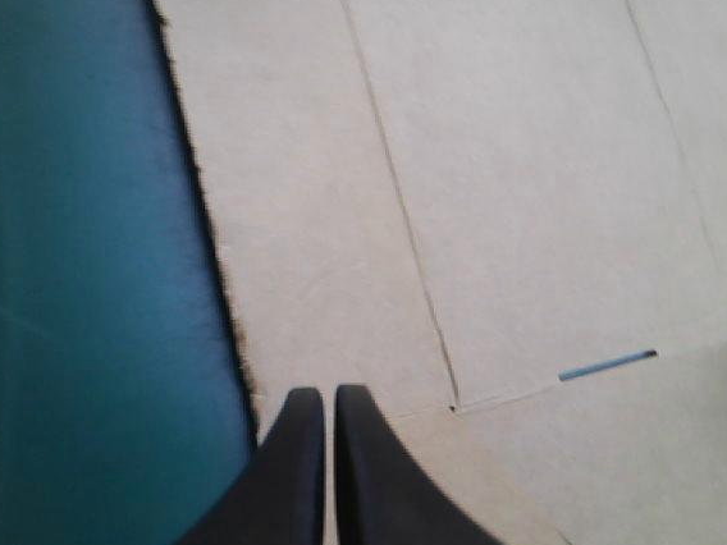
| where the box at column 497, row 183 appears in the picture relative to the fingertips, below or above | above |
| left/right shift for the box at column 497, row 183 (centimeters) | 9.2 right |
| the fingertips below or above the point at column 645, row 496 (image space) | above |
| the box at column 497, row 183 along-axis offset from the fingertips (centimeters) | 22.9 |
